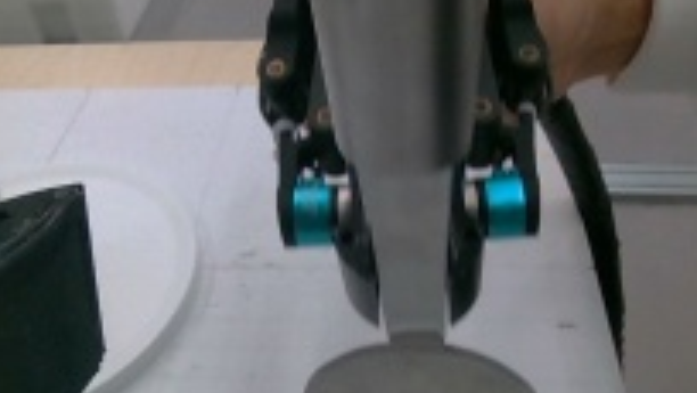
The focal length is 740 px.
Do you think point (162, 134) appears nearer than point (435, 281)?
No

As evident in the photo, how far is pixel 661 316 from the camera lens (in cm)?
117.4

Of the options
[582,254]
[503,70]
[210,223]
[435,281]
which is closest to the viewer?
[435,281]

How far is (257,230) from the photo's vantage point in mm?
480

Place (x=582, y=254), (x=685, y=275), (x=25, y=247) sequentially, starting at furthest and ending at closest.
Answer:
(x=685, y=275) > (x=582, y=254) > (x=25, y=247)

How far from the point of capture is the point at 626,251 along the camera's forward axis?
50.36 inches

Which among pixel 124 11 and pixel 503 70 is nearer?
pixel 503 70

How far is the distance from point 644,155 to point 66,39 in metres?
1.422

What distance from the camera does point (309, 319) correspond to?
425 mm

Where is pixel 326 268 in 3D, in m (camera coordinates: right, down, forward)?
(-0.013, 0.043, 0.452)

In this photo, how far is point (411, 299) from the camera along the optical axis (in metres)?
0.172

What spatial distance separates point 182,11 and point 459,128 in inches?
78.96

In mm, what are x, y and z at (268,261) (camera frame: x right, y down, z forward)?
(-49, 40, 460)

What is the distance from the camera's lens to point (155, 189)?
19.70 inches

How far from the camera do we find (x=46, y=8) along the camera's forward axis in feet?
6.071

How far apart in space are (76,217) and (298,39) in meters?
0.120

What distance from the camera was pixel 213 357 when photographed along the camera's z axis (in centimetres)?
40.9

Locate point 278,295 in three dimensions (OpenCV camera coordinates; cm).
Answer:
(-4.1, 5.8, 43.9)

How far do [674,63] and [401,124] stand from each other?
0.748 feet

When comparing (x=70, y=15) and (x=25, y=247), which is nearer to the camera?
(x=25, y=247)

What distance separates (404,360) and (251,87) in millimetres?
384

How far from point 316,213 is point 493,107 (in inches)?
2.22

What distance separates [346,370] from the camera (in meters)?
0.270
